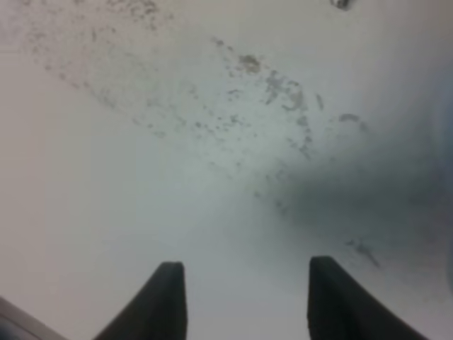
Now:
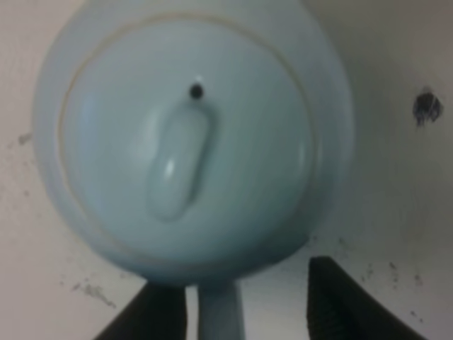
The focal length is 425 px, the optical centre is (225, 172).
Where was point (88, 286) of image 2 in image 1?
[361, 244]
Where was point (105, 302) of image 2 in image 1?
[371, 260]
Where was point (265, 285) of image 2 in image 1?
out of view
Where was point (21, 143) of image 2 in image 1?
[344, 119]
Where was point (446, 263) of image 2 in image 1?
out of view
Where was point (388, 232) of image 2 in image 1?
out of view
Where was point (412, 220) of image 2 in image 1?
out of view
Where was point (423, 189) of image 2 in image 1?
out of view
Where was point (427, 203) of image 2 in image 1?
out of view
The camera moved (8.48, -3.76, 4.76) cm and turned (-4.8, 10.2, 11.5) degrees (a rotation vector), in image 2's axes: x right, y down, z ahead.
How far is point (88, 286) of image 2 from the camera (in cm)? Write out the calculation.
In image 1: (361, 244)
Lens distortion: small
Corrected for the turn = (361, 244) rotated by (4.8, -10.2, -11.5) degrees = (288, 186)
Parallax in x = 288 - 88 = 200 px
Pixels from centre = 288 - 225 = 63 px
Depth = (focal length * move right - pixels from centre * move ahead) / parallax = (425 * 8.48 - 63 * 4.76) / 200 = (3604 - 299.88) / 200 = 3304.12 / 200 = 16.5 cm
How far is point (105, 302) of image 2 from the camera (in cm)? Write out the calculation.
In image 1: (371, 260)
Lens distortion: small
Corrected for the turn = (371, 260) rotated by (4.8, -10.2, -11.5) degrees = (300, 199)
Parallax in x = 300 - 105 = 195 px
Pixels from centre = 300 - 225 = 75 px
Depth = (focal length * move right - pixels from centre * move ahead) / parallax = (425 * 8.48 - 75 * 4.76) / 195 = (3604 - 357) / 195 = 3247 / 195 = 16.7 cm
